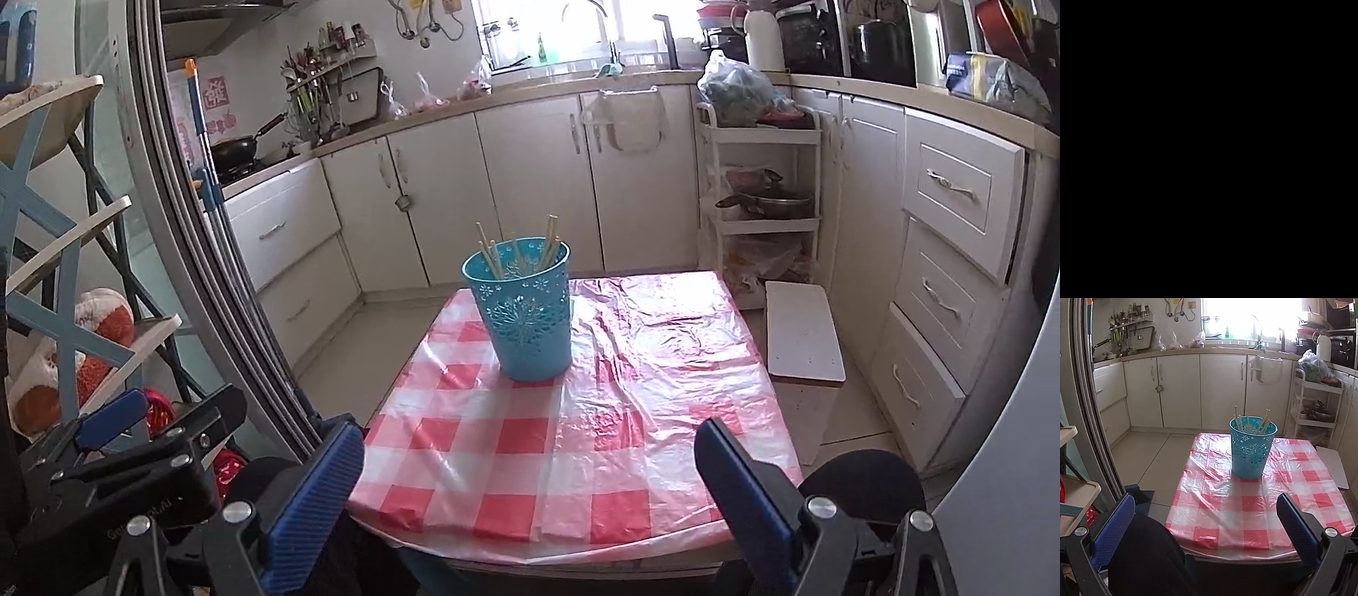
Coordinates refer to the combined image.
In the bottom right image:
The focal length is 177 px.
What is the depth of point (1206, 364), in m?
1.295
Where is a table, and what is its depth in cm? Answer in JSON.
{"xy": [1251, 557], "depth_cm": 30.8}
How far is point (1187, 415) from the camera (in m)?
1.561
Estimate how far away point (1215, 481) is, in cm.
51.4
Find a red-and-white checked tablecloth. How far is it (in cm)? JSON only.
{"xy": [1234, 511], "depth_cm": 41.6}
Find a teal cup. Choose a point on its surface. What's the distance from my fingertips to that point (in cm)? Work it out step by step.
Where the fingertips would meet: at (1204, 490), depth ≈ 13.1 cm
Teal cup: at (1252, 449), depth ≈ 45.2 cm
Ahead = object depth − fingertip depth = 45.2 − 13.1 = 32.1 cm
Right of the fingertips ≈ 12.6 cm
Down from the fingertips ≈ -2.4 cm
Total distance = √(ahead² + right² + down²) = √(32.1² + 12.6² + (-2.4)²) = 34.6 cm
